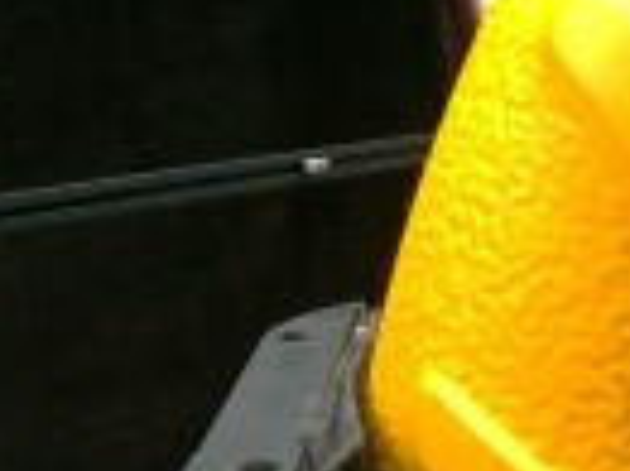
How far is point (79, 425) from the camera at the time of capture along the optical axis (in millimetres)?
1213

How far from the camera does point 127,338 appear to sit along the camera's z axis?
123.1 cm

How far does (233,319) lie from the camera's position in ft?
4.188

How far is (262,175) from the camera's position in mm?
1197

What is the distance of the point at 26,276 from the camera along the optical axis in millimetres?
1195

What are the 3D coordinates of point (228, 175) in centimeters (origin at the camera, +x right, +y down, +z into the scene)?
(-8.9, -6.3, 118.1)

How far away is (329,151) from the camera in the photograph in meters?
1.238

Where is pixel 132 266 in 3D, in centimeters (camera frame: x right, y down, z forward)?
(-20.0, 3.8, 123.2)

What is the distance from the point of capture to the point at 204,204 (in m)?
1.259

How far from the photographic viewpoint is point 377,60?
1.380 m

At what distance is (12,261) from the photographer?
119.0 centimetres

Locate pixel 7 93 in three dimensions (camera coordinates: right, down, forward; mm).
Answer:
(-313, -144, 1175)

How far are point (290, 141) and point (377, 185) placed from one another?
122 mm

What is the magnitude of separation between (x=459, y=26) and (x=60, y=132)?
1.788 feet
